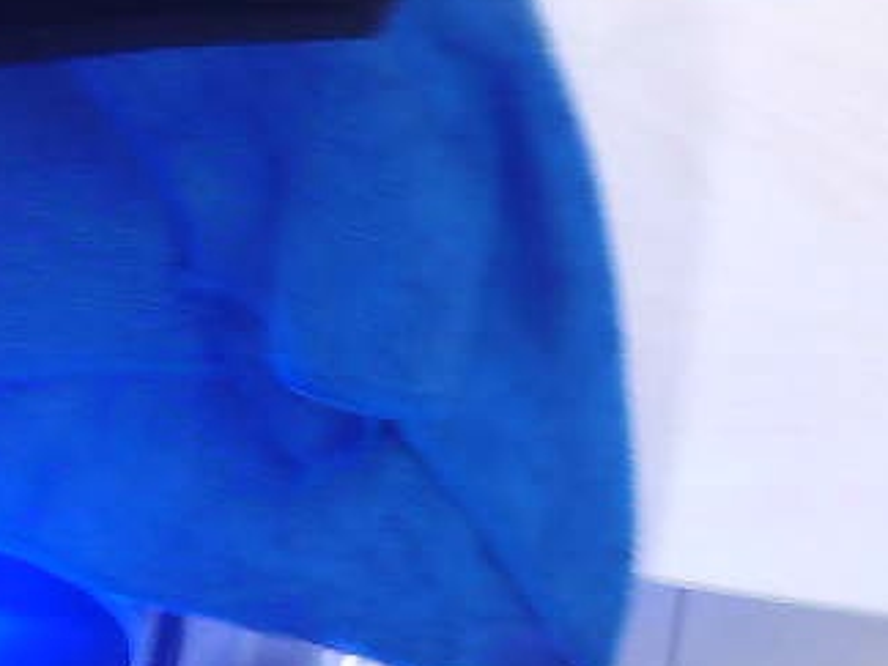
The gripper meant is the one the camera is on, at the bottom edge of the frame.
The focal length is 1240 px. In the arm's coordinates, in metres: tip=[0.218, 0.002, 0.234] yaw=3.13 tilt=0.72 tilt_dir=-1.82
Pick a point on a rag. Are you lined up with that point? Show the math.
Rag: pixel (237, 291)
Going straight down, the gripper lands at: (322, 433)
Error right in the picture ~ -0.020 m
Error up in the picture ~ 0.031 m
Picture right, in the arm's axes = (cos(yaw), sin(yaw)) = (cos(3.13), sin(3.13)) = (-1.000, 0.012)
Picture up, in the arm's axes = (-sin(yaw), cos(yaw)) = (-0.012, -1.000)
Move = error right * picture right + error up * picture up = -0.020 * (-1.000, 0.012) + 0.031 * (-0.012, -1.000) = (0.020, -0.031) m
New position = tip + move = (0.218, 0.002) + (0.020, -0.031) = (0.238, -0.029) m
Distance to move = sqrt(0.020**2 + (-0.031)**2) = 0.037 m
Lined up (within 0.02 m)? 0.037 >= 0.02, so no
